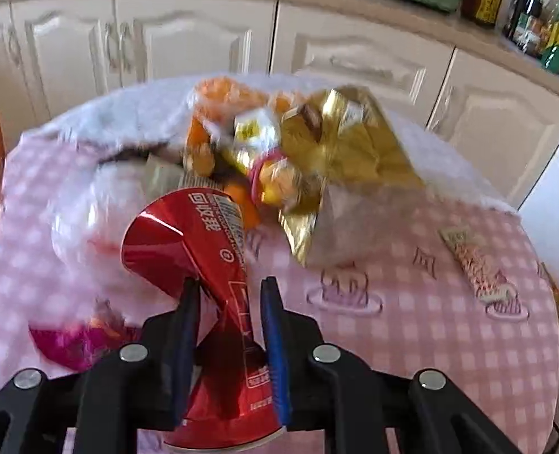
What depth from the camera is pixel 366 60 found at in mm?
693

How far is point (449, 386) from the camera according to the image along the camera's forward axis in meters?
0.069

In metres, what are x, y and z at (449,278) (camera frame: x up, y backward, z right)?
(-0.044, -0.263, 0.141)

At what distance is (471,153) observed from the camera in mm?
804

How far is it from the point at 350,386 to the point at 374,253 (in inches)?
8.14

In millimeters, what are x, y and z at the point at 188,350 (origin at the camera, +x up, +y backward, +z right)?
(-32, -85, -23)

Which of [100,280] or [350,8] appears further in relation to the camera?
[350,8]

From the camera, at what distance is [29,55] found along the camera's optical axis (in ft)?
2.533

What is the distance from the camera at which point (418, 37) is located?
0.627 meters

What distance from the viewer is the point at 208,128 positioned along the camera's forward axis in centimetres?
29.1

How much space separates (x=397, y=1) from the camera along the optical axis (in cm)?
68.1

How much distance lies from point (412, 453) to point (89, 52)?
1.019m

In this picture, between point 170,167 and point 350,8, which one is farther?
point 350,8

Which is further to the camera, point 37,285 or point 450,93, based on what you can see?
point 450,93

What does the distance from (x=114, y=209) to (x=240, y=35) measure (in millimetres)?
639

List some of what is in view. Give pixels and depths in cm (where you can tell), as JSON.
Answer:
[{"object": "small snack packet", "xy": [481, 270], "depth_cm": 26.9}, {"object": "clear plastic bag", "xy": [92, 219]}, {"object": "pink checked cloth", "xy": [398, 361], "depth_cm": 21.1}, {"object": "crushed red cola can", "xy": [197, 247], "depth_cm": 11.6}, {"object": "magenta wrapper", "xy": [75, 344]}, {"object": "gold crumpled wrapper", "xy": [342, 145], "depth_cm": 21.9}]

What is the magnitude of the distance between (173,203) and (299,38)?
0.690 metres

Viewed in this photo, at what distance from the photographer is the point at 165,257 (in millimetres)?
120
